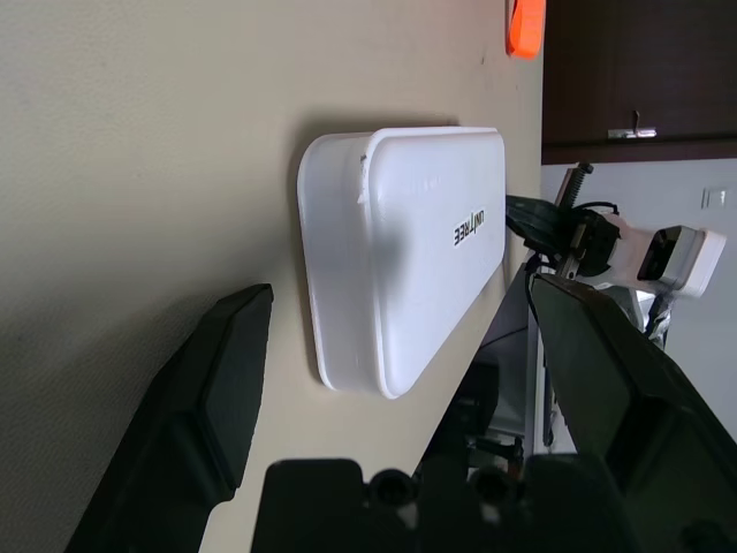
Please report how much more distance separates the camera from the case at [403, 255] than from point [77, 434]. Report lengths in m. Tell me briefly.
The case at [403, 255] sits deeper in the scene than point [77, 434], by 0.063 m.
Please report how much more distance separates the camera from point [674, 58] than from point [689, 533]. Report lengths in m. Tell me briefly.
Point [674, 58] sits deeper in the scene than point [689, 533], by 1.678 m.
Please report how much more distance separates the camera from point [557, 249] than from point [532, 490]. Report lengths in m. Tell me briefly.
Point [557, 249] sits deeper in the scene than point [532, 490], by 0.386 m.
Please report how much more distance separates the camera from point [177, 269] than from point [33, 118]. Report lengths in m. Tell me briefly.
Point [177, 269] sits deeper in the scene than point [33, 118], by 0.028 m.
Report the point-to-point distance between point [532, 490] and the case at [403, 255]. Report lengths in m. Tell me briefly.
The distance separating point [532, 490] and the case at [403, 255] is roughly 0.094 m.
How far is point [177, 269] from point [33, 118]? Report lengths in m. Tell me briefly.
Going straight from point [177, 269] to point [33, 118] covers 0.039 m.
